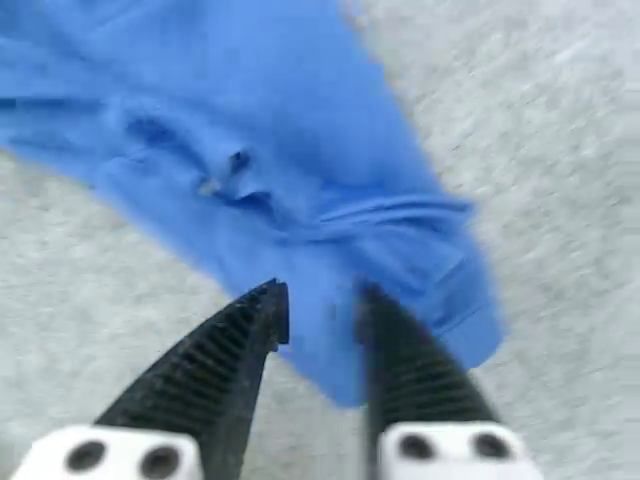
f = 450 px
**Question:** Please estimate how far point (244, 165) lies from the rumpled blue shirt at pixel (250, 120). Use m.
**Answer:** 0.018 m

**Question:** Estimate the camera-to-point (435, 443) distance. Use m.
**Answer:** 0.076 m

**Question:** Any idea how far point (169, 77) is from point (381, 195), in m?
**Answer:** 0.089 m

